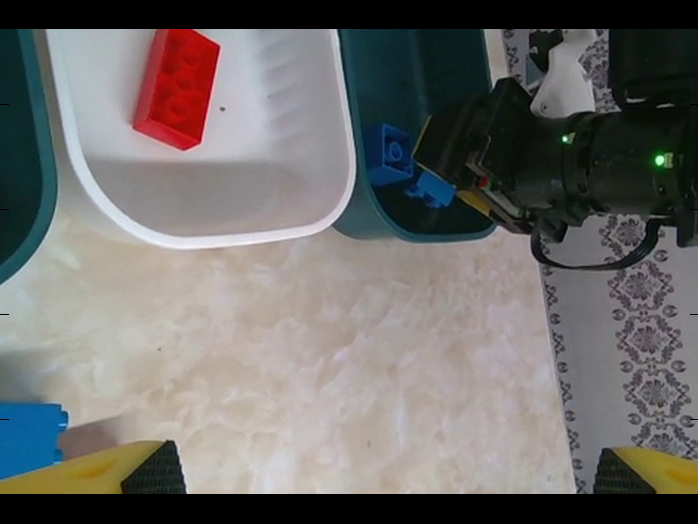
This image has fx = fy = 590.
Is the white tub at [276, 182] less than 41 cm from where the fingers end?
Yep.
